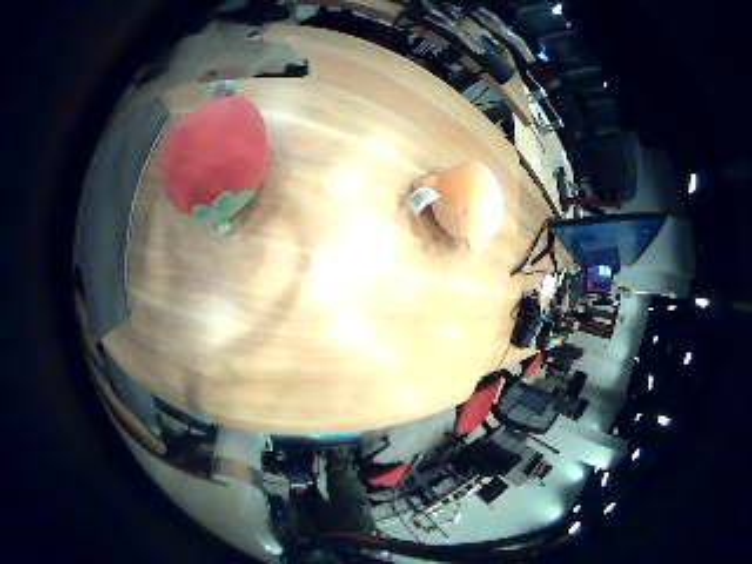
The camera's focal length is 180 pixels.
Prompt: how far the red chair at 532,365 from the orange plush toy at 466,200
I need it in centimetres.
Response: 223.7 cm.

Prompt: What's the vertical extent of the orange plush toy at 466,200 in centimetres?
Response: 10.1 cm.

